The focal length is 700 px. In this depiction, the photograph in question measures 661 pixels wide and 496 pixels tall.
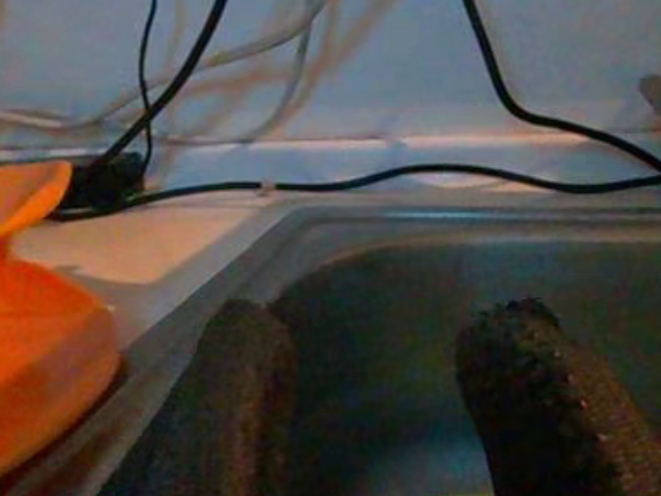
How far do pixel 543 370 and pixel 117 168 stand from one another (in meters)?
0.494

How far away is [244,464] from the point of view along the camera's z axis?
6.6 centimetres

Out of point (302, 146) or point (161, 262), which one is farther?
point (302, 146)

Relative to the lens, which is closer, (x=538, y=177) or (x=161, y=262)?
(x=161, y=262)

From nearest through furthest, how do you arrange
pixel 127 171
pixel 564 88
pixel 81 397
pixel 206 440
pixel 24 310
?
pixel 206 440, pixel 81 397, pixel 24 310, pixel 564 88, pixel 127 171

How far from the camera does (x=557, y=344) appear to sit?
0.084 meters

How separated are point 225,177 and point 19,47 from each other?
20.1cm

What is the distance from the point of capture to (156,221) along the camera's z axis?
478 millimetres

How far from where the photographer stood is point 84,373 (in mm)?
229

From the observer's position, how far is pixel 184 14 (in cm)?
50.7

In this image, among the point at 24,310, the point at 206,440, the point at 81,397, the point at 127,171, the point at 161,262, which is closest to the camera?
the point at 206,440

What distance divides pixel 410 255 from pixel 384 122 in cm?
13.6

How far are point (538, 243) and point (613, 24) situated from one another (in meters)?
0.155

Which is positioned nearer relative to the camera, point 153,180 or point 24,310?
point 24,310

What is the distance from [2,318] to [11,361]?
4.2 centimetres

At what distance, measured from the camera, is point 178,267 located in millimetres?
386

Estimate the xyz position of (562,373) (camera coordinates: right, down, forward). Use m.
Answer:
(0.026, 0.014, 0.078)

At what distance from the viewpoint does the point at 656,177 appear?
17.69 inches

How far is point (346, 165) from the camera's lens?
0.513m

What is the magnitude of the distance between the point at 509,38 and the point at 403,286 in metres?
0.185

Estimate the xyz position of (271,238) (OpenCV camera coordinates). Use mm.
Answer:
(-37, -5, 422)

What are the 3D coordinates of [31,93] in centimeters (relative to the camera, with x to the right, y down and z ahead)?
(-24.6, -12.7, 56.4)

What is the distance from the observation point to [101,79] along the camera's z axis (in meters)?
0.541
